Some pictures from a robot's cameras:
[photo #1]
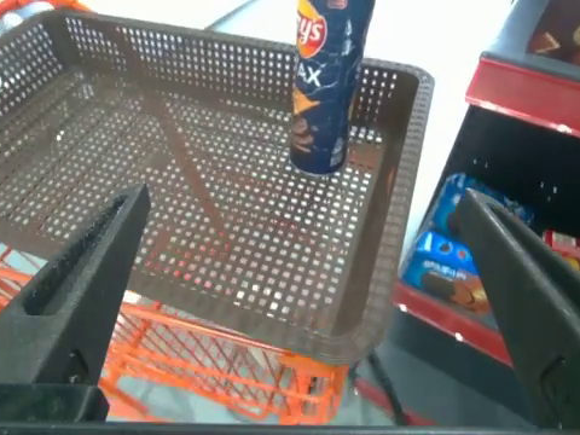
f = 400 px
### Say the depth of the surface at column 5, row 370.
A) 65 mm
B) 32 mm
A

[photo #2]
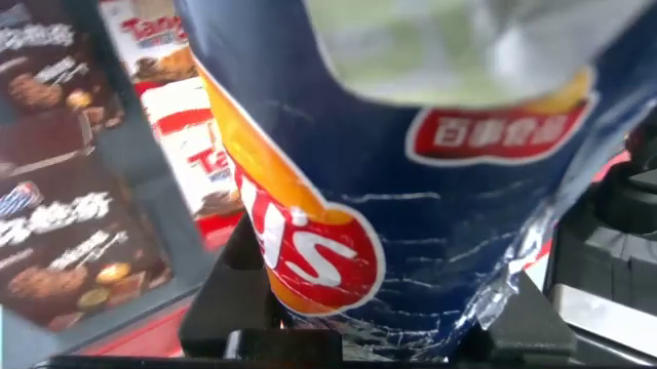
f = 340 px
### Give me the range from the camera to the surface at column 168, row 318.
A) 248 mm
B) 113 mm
A

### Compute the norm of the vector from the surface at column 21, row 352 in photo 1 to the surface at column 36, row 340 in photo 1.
3 mm

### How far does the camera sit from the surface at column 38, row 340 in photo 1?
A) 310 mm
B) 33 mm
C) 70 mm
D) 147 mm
C

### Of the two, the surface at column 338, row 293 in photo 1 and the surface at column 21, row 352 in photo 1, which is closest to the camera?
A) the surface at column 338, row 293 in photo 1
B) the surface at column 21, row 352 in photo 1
B

